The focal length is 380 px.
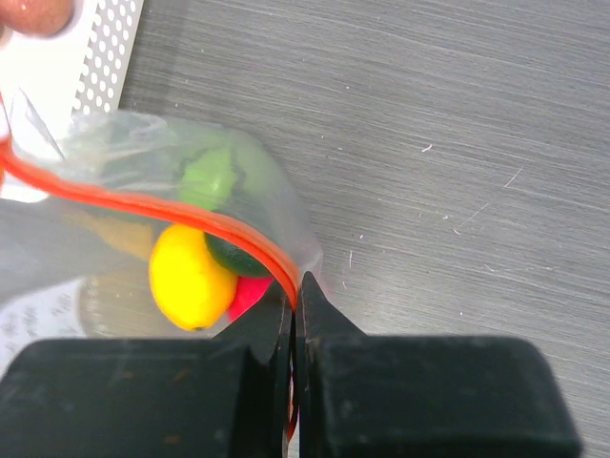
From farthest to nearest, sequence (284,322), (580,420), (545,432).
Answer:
(580,420) > (284,322) > (545,432)

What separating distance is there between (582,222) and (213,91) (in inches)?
15.70

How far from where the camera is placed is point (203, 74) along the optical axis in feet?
1.26

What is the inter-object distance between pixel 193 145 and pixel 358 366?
37.6 centimetres

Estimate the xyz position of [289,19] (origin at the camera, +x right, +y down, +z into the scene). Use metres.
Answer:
(-0.011, -0.222, 0.386)

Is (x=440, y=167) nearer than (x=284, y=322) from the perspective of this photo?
No

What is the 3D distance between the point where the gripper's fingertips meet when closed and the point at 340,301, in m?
0.23

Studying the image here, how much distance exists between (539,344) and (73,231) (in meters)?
0.48

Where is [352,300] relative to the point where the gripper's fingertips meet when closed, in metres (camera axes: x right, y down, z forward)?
(0.054, 0.048, 0.221)

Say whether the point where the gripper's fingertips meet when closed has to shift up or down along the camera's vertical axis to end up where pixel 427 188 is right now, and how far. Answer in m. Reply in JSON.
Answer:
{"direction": "up", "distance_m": 0.063}

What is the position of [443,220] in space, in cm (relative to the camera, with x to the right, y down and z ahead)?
(14.5, -1.3, 37.5)

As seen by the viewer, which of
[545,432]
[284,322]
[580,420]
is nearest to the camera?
[545,432]

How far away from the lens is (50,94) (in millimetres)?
377

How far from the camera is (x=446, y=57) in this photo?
384mm

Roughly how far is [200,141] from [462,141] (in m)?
0.27

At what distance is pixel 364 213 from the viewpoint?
0.38 m

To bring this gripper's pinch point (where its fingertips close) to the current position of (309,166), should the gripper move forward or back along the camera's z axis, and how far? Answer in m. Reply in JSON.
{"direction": "forward", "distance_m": 0.228}

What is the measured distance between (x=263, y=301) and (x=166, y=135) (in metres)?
0.32

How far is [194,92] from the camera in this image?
1.252ft

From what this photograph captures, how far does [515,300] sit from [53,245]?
464mm

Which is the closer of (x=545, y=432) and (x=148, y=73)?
(x=545, y=432)

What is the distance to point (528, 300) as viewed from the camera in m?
0.37

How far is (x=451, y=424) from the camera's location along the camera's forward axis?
0.096 ft

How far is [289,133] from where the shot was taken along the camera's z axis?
38.0 cm

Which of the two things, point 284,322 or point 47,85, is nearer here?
point 284,322

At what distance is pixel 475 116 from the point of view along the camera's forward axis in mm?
381

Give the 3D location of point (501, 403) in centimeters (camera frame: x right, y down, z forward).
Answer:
(1.6, 1.4, 3.0)
